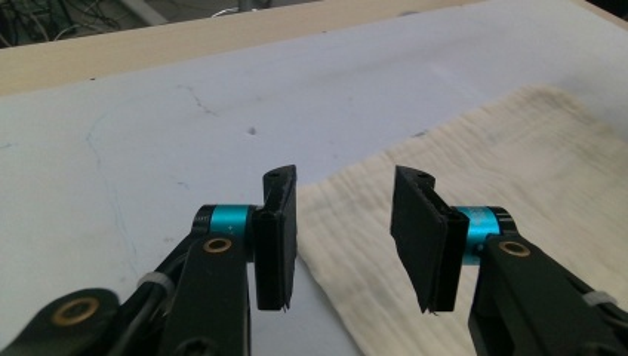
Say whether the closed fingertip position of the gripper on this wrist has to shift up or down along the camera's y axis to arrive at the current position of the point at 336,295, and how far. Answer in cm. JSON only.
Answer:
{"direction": "down", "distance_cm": 5.1}

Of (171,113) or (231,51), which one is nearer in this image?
(171,113)

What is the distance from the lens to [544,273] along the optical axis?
0.06m

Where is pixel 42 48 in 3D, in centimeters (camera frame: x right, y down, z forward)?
(-20.6, -9.8, 24.1)

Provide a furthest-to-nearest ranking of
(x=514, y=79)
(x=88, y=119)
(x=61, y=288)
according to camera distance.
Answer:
1. (x=514, y=79)
2. (x=88, y=119)
3. (x=61, y=288)

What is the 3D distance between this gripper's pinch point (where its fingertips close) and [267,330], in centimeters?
7.6

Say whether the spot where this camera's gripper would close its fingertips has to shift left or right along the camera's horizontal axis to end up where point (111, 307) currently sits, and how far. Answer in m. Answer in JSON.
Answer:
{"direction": "left", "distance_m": 0.043}

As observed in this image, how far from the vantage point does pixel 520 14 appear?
1.330ft

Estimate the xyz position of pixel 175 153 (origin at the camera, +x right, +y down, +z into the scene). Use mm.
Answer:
(-86, -15, 198)

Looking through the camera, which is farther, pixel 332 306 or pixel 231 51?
pixel 231 51

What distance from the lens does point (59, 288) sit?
0.473 ft

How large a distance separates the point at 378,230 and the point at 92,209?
156mm

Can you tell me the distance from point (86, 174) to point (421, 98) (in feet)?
0.80

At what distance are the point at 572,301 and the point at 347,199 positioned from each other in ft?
0.47

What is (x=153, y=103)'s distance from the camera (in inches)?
8.71

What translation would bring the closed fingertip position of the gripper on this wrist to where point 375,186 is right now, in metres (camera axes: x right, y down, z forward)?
(0.029, -0.002, 0.091)

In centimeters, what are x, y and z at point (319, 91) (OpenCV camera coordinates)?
(0.4, -6.8, 25.3)

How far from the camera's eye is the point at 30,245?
0.15 metres

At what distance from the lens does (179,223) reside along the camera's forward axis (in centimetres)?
17.1

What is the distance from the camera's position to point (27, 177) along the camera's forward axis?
6.88 inches

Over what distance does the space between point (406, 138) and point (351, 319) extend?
0.444 feet

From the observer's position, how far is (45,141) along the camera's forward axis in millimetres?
190

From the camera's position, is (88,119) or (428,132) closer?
(88,119)

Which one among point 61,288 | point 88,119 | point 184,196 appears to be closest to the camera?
point 61,288

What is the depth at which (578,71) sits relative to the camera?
0.33 m

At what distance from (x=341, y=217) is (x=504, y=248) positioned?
12.2cm

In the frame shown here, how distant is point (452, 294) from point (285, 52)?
0.824 ft
